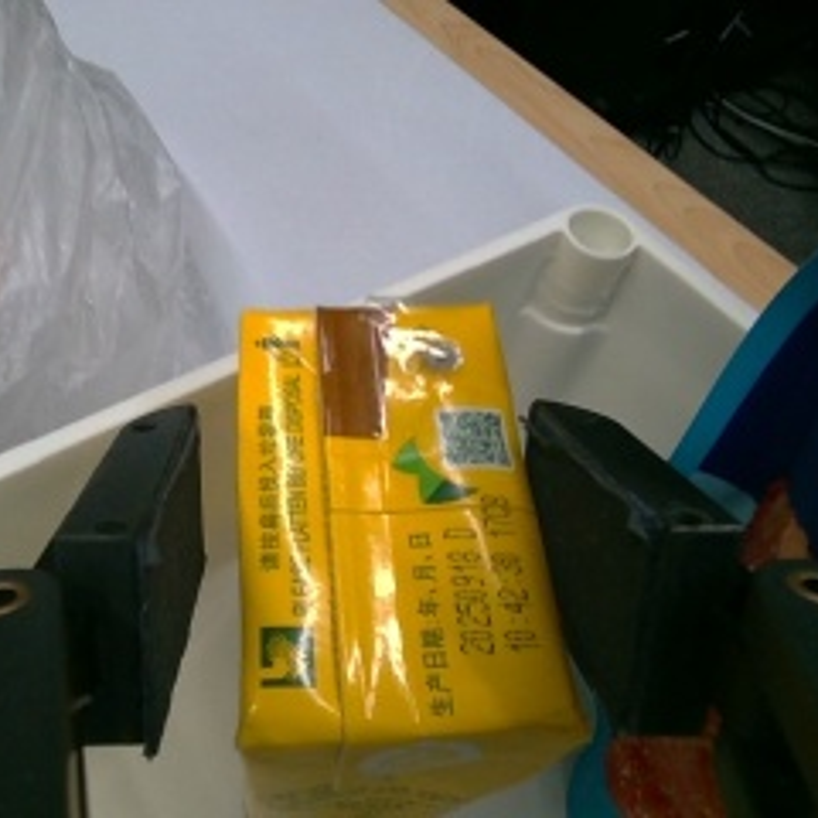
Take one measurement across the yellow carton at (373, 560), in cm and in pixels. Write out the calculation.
Actual span ≈ 3.7 cm
Opposite edges: (243, 560), (543, 560)
Span in the image = 543 - 243 = 300 px
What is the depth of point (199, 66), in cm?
35.2
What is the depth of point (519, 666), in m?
0.084
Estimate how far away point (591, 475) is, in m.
0.080
